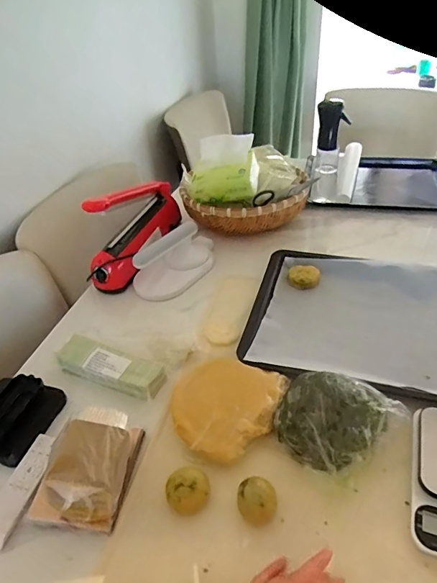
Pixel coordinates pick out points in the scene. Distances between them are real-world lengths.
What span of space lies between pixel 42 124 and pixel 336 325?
118.6 cm

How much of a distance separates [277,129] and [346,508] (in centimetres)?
168.7

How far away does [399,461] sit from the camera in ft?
1.676

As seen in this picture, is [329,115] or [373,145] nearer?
[329,115]

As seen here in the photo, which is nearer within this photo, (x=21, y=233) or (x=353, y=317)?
(x=353, y=317)

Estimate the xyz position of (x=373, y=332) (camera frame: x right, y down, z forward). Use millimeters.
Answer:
(264, 70, 694)

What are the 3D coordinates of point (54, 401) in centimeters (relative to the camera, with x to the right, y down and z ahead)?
(-24.6, 16.5, 61.0)

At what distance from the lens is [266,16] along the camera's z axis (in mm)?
1583

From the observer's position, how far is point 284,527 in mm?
472

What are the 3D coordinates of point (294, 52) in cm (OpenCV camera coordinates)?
(31.1, -97.9, 166.8)

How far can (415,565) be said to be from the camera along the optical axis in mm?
429

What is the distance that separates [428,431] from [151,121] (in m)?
1.352

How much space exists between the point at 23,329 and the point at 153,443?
0.420 meters

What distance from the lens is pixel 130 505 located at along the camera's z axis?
1.644 feet

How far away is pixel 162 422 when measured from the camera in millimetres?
584

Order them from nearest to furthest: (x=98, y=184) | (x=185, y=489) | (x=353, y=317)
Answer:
(x=185, y=489)
(x=353, y=317)
(x=98, y=184)

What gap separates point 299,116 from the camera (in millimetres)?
1816

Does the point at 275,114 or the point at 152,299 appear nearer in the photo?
the point at 152,299

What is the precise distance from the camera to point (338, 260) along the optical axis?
80.7 cm

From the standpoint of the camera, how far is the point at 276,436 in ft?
1.763

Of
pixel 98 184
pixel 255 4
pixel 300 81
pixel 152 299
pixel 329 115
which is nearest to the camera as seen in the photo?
pixel 152 299

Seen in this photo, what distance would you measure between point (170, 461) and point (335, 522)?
0.217m

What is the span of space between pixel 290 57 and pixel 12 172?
118.0cm
